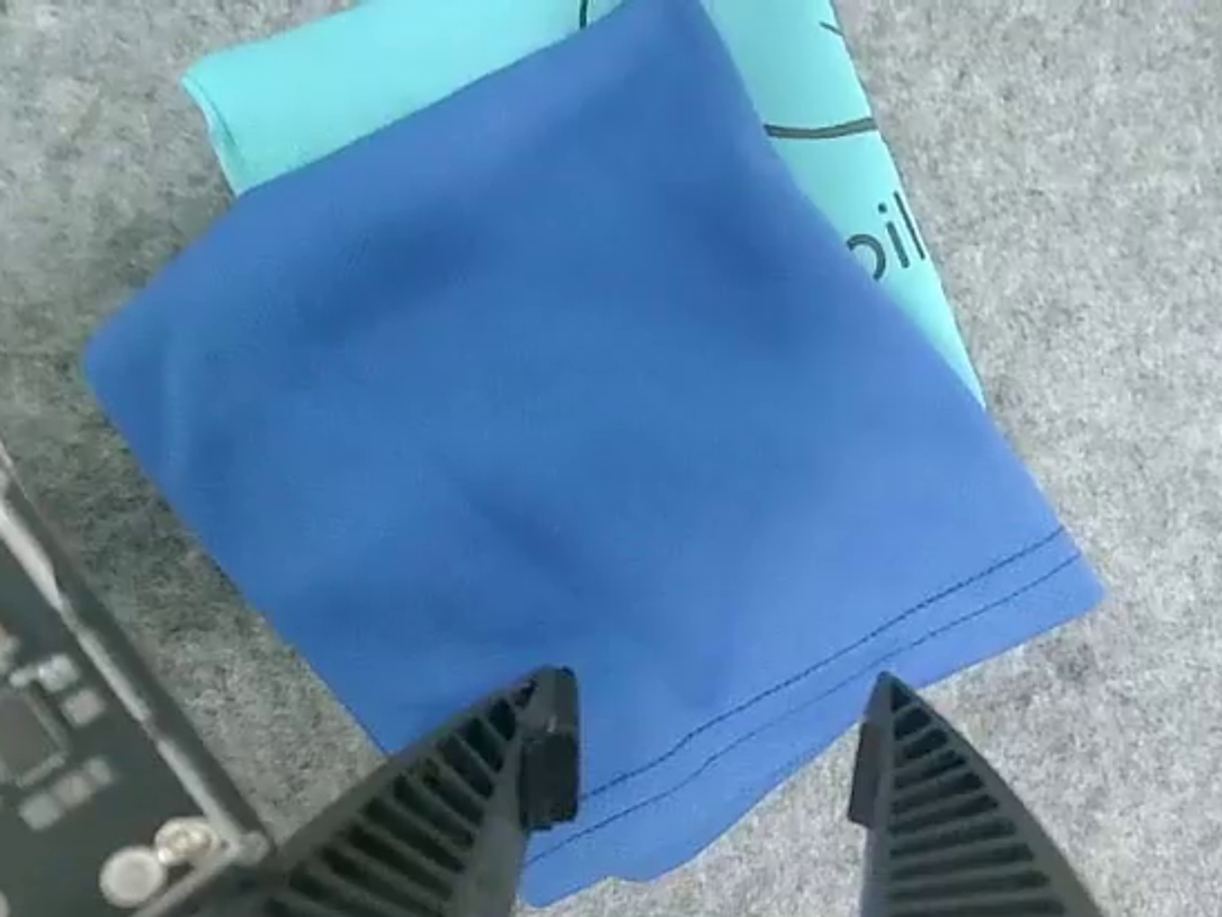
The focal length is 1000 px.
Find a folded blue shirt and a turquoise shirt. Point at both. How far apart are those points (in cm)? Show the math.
Folded blue shirt: pixel (567, 445), depth ≈ 20.7 cm
Turquoise shirt: pixel (362, 81), depth ≈ 21.4 cm
Difference in the image plane ≈ 8.9 cm
Depth difference = 21.4 - 20.7 = 0.7 cm
Distance = sqrt(difference in the image plane^2 + depth difference^2) = sqrt(8.9^2 + 0.7^2) = 8.9 cm
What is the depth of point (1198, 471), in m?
0.301
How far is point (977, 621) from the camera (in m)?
0.216
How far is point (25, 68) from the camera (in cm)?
22.2
